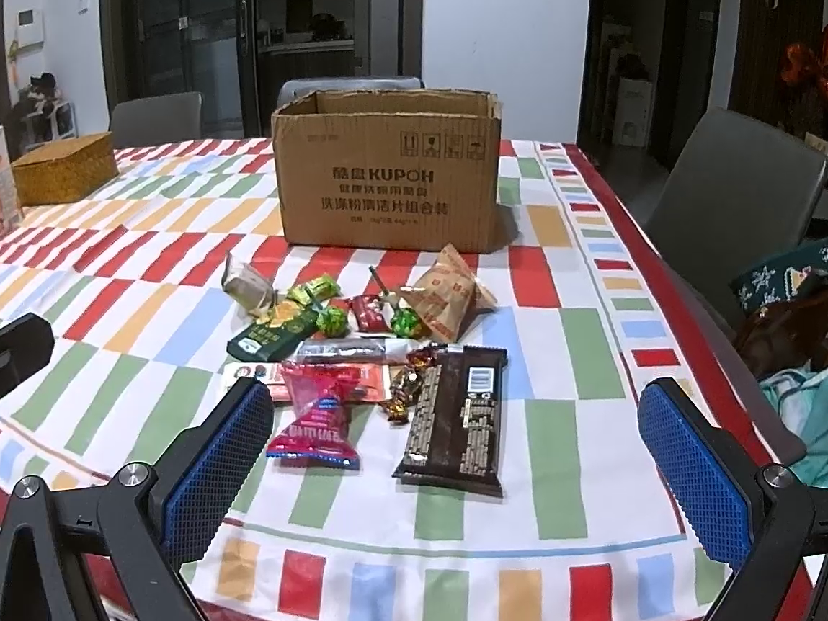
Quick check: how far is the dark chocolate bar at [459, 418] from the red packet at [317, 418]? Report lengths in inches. The distance is about 3.5in.
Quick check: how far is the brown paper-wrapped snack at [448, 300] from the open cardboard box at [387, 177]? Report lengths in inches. The distance is about 5.9in.
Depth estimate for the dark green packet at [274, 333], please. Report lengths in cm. 33.1cm.
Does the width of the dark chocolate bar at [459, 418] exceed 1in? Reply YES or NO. YES
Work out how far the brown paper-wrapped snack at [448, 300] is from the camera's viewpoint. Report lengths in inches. Its depth is about 13.7in.
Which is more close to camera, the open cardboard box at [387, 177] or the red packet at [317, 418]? The red packet is closer to the camera.
